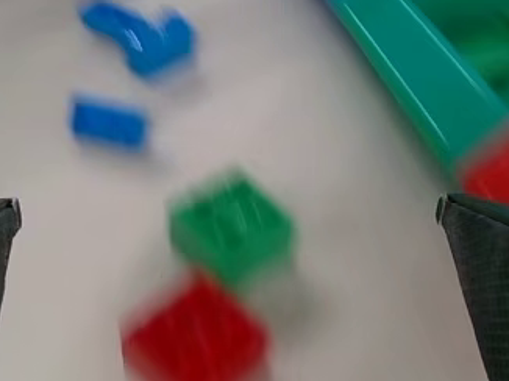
Operator: Could you tell me how long the narrow blue block at (116, 124) is in the real world?
Robot: Approx. 0.032 m
Operator: Could you tell me the width of the green block at (231, 231)?
Robot: Approx. 0.036 m
Operator: From this photo, how wide is the narrow blue block at (116, 124)?
Robot: Approx. 0.016 m
